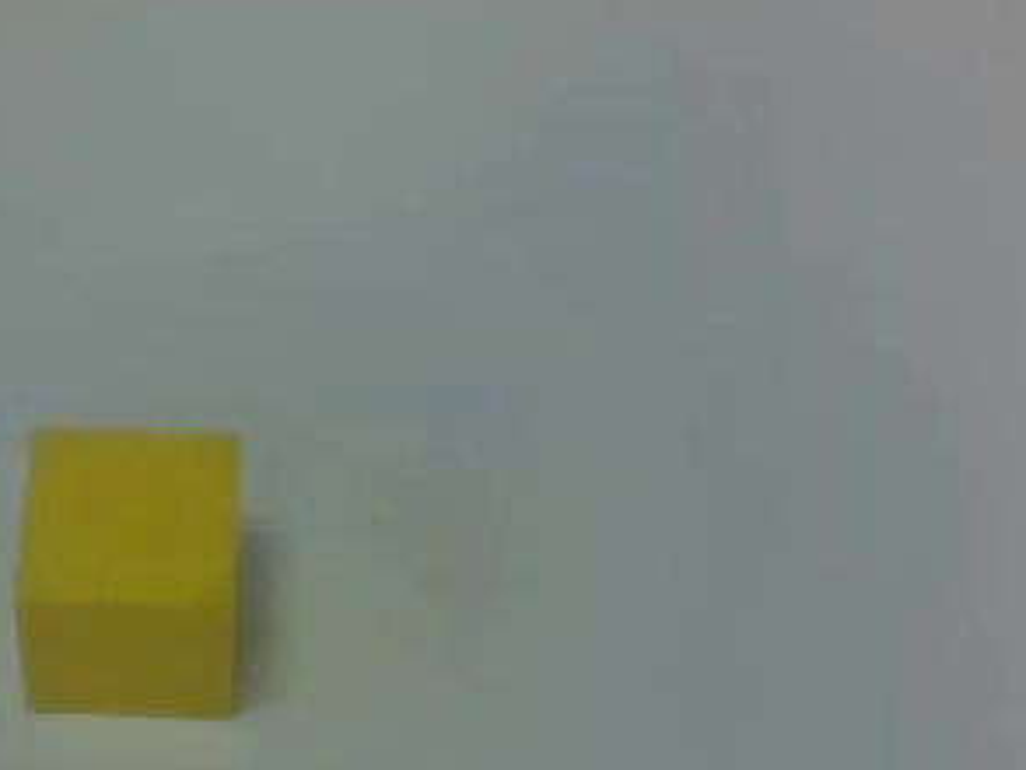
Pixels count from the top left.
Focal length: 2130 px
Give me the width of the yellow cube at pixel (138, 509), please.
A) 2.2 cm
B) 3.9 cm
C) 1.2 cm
B) 3.9 cm
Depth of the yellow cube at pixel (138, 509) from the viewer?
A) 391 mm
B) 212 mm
A) 391 mm
